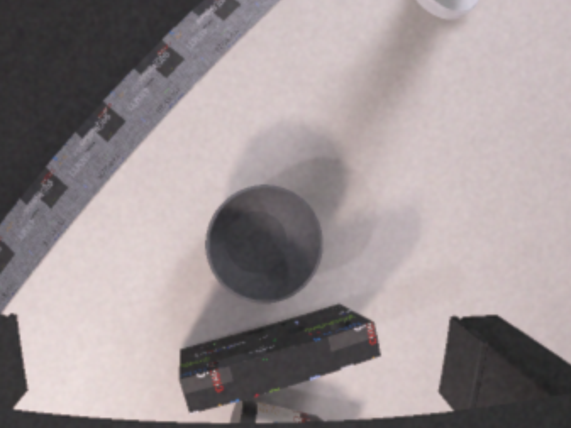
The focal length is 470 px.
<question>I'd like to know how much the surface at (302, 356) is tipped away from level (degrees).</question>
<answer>1</answer>
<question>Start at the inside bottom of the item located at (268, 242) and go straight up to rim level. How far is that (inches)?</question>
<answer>2.0</answer>
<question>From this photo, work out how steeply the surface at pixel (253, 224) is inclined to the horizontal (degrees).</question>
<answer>0</answer>
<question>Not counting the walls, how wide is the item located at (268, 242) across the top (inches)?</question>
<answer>3.7</answer>
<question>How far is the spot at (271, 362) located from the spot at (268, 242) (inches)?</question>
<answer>5.0</answer>
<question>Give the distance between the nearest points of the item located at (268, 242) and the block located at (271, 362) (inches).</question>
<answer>1.2</answer>
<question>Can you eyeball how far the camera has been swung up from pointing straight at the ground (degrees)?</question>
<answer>12</answer>
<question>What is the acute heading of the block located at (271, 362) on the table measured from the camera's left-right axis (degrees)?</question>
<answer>15</answer>
